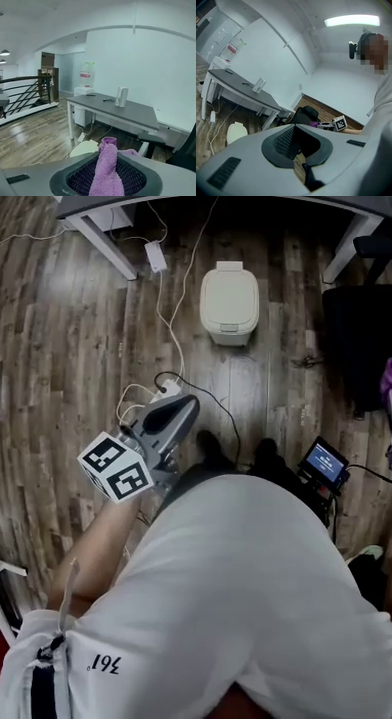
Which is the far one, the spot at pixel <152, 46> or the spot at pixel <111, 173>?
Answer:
spot at pixel <152, 46>
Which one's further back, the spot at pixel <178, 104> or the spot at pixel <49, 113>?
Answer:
spot at pixel <49, 113>
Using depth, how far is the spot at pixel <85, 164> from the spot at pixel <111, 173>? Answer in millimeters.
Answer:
38
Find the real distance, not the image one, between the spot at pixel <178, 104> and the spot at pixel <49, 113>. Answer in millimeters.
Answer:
3003
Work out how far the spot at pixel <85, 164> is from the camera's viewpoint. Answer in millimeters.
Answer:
68
